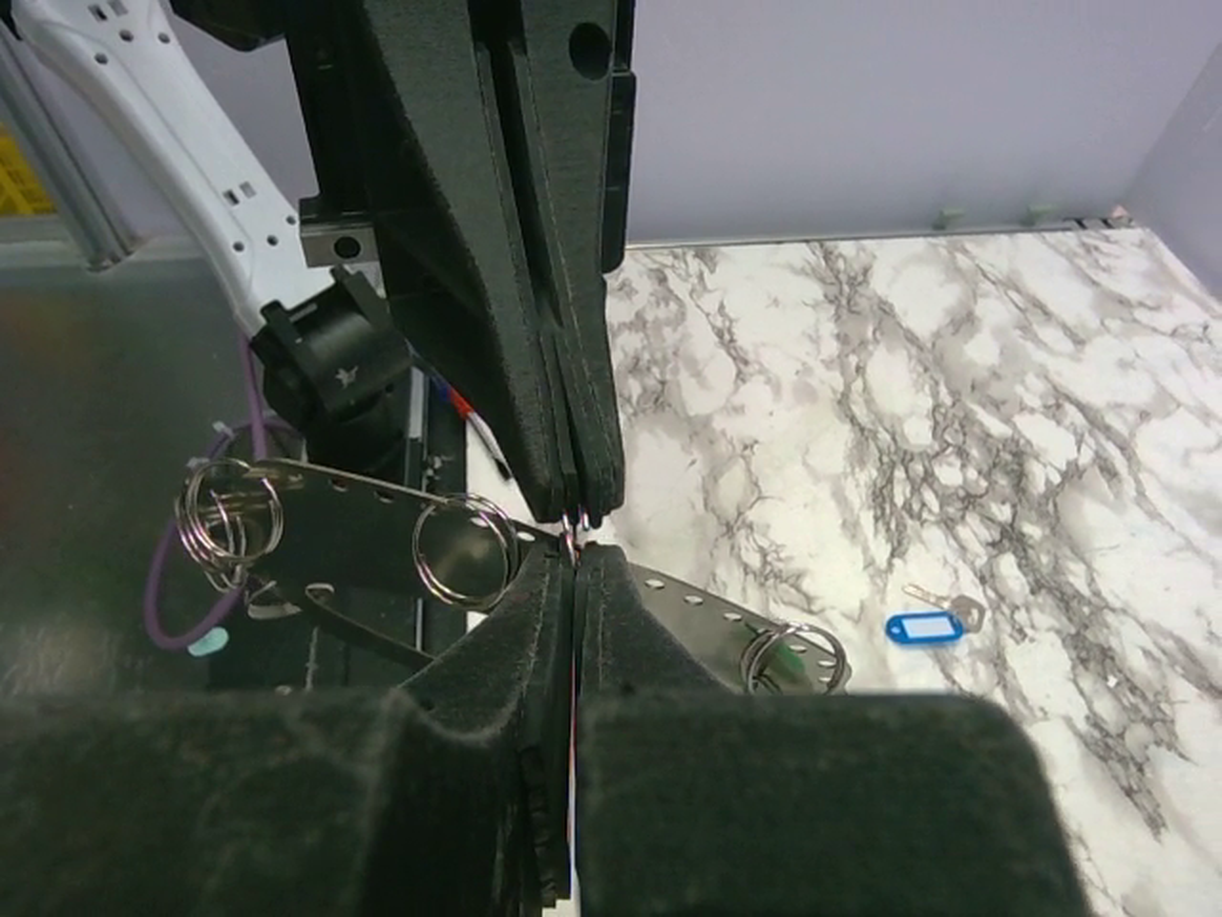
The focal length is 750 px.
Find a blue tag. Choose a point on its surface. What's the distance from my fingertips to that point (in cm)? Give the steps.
Where the fingertips would meet: pixel (587, 562), depth: about 14.9 cm
Blue tag: pixel (913, 629), depth: about 47.9 cm
Ahead = object depth - fingertip depth = 47.9 - 14.9 = 33.0 cm
Right of the fingertips: about 19.6 cm
Down from the fingertips: about 8.7 cm
Distance = sqrt(ahead^2 + right^2 + down^2) = sqrt(33.0^2 + 19.6^2 + 8.7^2) = 39.4 cm
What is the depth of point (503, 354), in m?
0.128
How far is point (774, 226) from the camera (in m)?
0.793
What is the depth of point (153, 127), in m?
0.392
